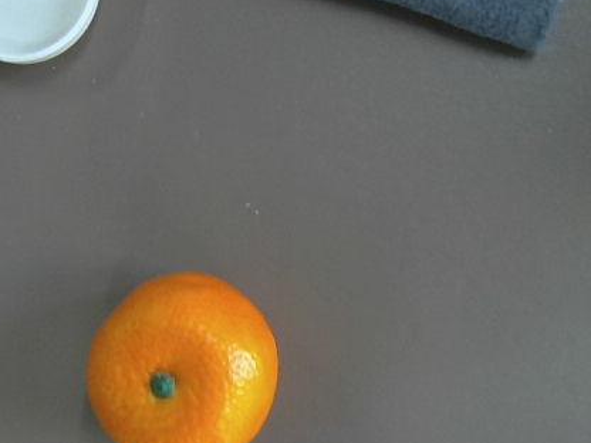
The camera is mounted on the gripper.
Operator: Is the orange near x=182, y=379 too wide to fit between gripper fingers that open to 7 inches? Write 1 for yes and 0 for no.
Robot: 0
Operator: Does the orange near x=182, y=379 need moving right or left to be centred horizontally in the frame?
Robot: right
